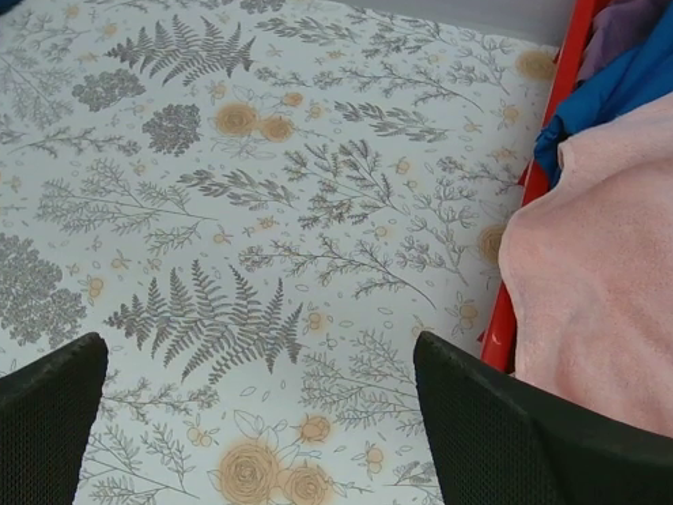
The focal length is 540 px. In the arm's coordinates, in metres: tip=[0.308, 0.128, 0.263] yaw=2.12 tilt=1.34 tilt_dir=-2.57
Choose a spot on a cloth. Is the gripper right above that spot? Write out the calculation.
Cloth: pixel (596, 257)
Where the gripper would land: (293, 463)
Error right in the image ~ 0.197 m
Error up in the image ~ 0.111 m
Image right, in the arm's axes = (cos(yaw), sin(yaw)) = (cos(2.12), sin(2.12)) = (-0.522, 0.853)
Image up, in the arm's axes = (-sin(yaw), cos(yaw)) = (-0.853, -0.522)
Move = error right * image right + error up * image up = 0.197 * (-0.522, 0.853) + 0.111 * (-0.853, -0.522) = (-0.198, 0.110) m
Goal = tip + move = (0.308, 0.128) + (-0.198, 0.110) = (0.110, 0.238) m
Length of the move = sqrt((-0.198)**2 + 0.110**2) = 0.227 m
Lined up (within 0.02 m)? 0.227 >= 0.02, so no
